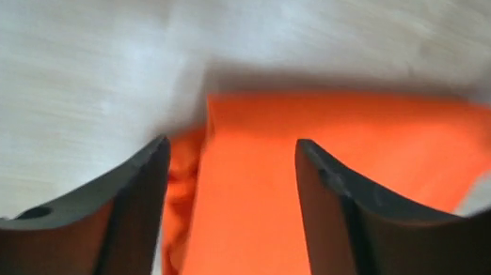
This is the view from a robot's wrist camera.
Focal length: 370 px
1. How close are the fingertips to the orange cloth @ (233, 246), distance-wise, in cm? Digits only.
12.2
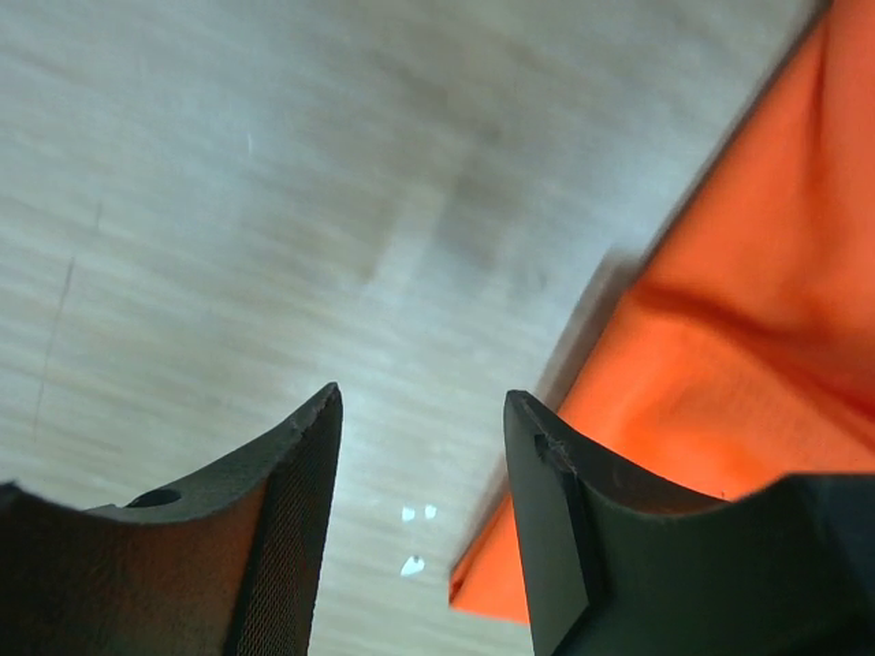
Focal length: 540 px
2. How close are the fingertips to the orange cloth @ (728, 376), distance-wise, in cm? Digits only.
9.1
